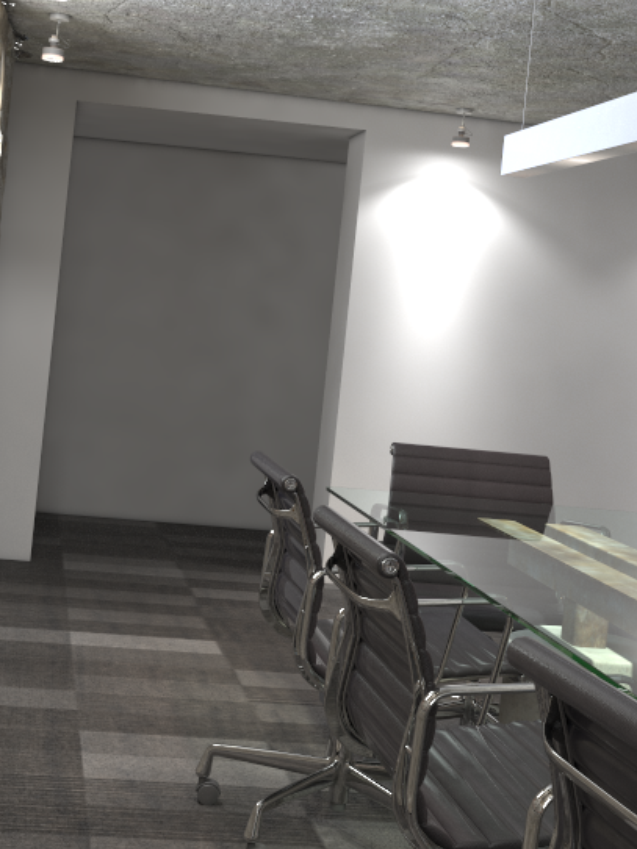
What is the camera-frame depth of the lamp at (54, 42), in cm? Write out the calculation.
Edge pixels: (57, 12), (51, 64)
Real size across the line of sight ≈ 18.4 cm
Apparent size = sqrt((57 - 51)^2 + (64 - 12)^2) = 52 px
Focal length ≈ 1390 px
Distance from the camera = focal length * real size / apparent size = 1390 * 18.4 / 52 = 491.8 cm
